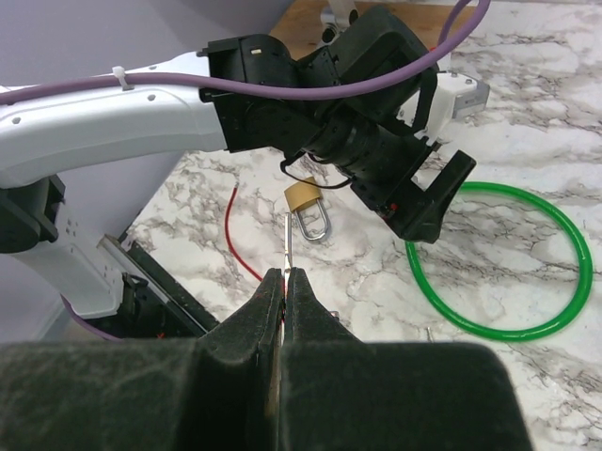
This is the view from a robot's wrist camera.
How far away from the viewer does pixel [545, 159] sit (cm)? 47.6 centimeters
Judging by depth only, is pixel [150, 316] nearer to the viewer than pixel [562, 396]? no
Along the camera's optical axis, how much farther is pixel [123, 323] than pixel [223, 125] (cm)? 26.5 centimeters
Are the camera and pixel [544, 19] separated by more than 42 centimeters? yes
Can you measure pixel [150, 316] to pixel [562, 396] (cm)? 55.8 centimeters
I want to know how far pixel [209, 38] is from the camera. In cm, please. 80.2 centimeters
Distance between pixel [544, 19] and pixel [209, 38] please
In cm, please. 63.2 centimeters
